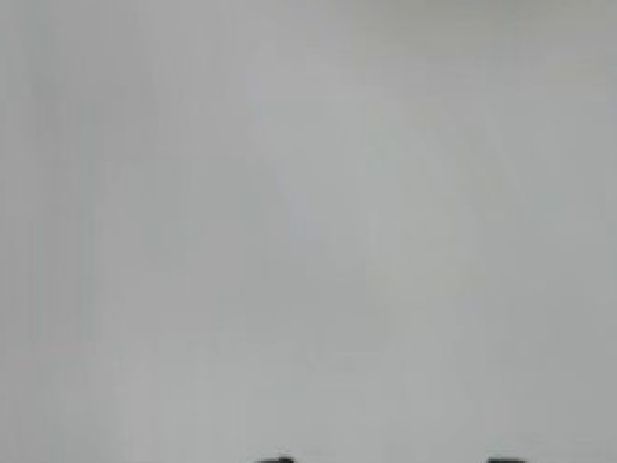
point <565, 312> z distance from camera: 29.9 cm
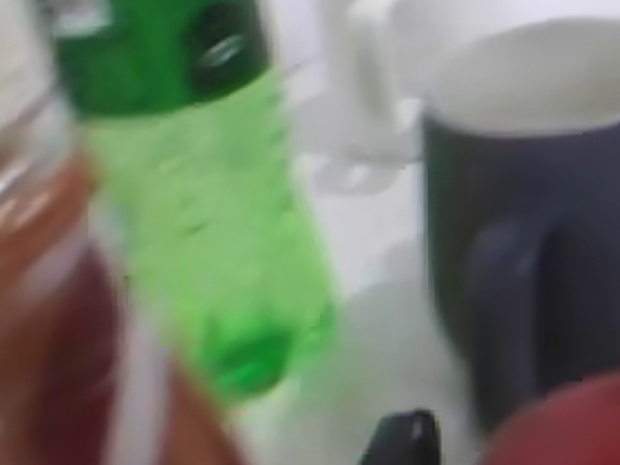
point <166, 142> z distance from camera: 29.1 cm
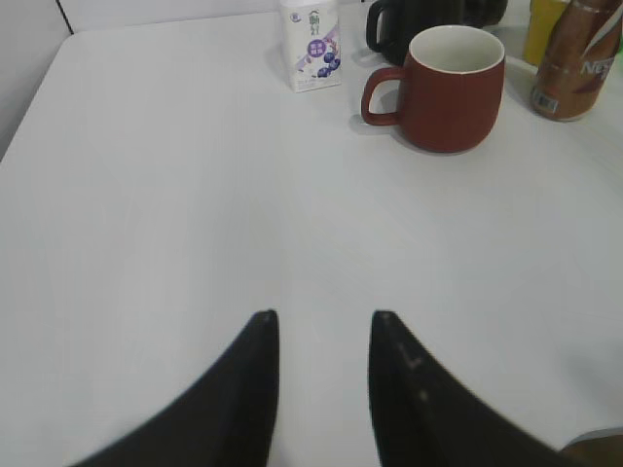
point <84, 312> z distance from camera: 34.0 cm
